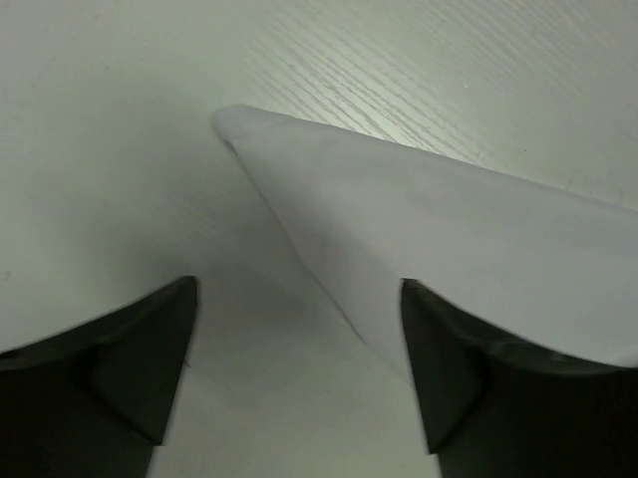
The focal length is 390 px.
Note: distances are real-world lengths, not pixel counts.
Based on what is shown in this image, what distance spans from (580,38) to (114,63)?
0.24 metres

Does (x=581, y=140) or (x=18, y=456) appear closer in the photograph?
(x=18, y=456)

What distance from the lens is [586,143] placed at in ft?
0.71

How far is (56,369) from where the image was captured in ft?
0.23

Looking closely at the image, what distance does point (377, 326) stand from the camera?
237 millimetres

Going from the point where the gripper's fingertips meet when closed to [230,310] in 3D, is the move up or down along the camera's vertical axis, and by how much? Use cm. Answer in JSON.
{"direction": "down", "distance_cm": 2.3}

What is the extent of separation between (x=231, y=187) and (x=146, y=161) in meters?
0.05

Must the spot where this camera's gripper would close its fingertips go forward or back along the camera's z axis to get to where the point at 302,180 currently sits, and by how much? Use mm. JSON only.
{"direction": "forward", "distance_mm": 67}

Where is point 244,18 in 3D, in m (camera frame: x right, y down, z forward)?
(-0.034, -0.114, 0.198)

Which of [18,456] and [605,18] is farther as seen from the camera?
[605,18]

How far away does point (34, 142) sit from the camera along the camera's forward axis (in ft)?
0.69

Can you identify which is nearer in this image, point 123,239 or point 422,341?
point 422,341

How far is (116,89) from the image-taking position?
20.4 cm

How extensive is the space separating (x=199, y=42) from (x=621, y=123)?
23.2 cm

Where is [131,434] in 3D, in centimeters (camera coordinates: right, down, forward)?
(-4.5, 4.8, 9.7)

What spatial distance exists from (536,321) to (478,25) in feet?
0.57

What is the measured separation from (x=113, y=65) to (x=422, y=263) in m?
0.20

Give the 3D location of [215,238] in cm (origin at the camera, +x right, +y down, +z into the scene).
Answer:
(-5.4, -0.2, 22.3)

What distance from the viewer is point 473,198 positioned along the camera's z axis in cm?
22.1

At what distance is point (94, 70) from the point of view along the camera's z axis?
0.661 ft

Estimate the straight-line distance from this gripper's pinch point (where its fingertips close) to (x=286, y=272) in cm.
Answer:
7.9

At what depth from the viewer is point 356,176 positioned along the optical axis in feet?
0.71

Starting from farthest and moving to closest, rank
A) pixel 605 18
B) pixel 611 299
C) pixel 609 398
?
pixel 611 299, pixel 605 18, pixel 609 398

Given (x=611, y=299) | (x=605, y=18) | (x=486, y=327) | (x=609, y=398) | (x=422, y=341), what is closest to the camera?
(x=609, y=398)

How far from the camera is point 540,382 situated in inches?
2.26

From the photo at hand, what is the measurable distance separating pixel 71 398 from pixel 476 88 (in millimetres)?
221

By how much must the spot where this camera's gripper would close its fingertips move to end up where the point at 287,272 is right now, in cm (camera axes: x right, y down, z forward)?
(-0.9, 0.0, 7.9)
